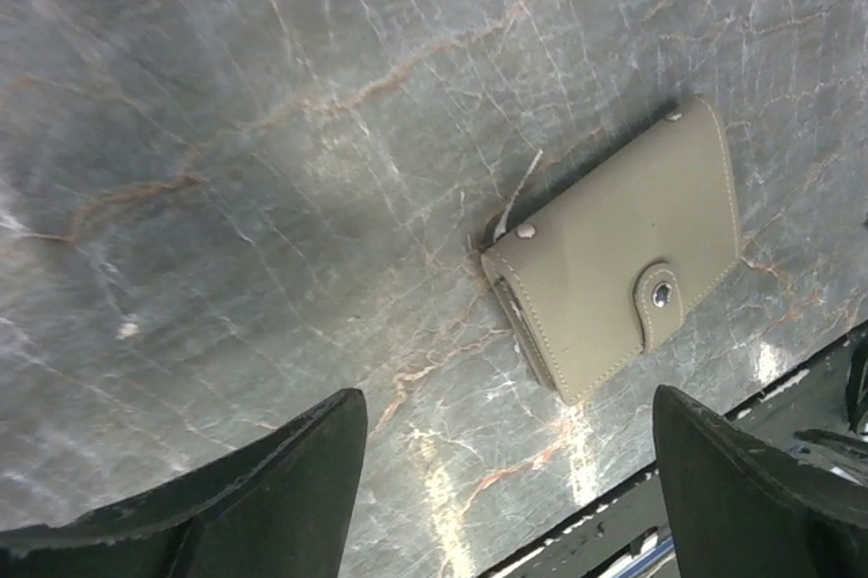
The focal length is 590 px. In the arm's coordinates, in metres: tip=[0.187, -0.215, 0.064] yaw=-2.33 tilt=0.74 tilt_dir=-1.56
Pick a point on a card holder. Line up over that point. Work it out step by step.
Card holder: pixel (603, 271)
Going straight down, the gripper lands at: (412, 328)
Gap right in the picture ≈ 0.066 m
Gap up in the picture ≈ 0.012 m
Picture right, in the arm's axes = (cos(yaw), sin(yaw)) = (cos(-2.33), sin(-2.33)) = (-0.688, -0.725)
Picture up, in the arm's axes = (-sin(yaw), cos(yaw)) = (0.725, -0.688)
Move = gap right × picture right + gap up × picture up = 0.066 × (-0.688, -0.725) + 0.012 × (0.725, -0.688) = (-0.037, -0.056) m
Target = tip + move = (0.187, -0.215) + (-0.037, -0.056) = (0.150, -0.271) m
Length of the move = √((-0.037)² + (-0.056)²) = 0.067 m
Lined up before moving (within 0.02 m)? 0.067 ≥ 0.02, so no
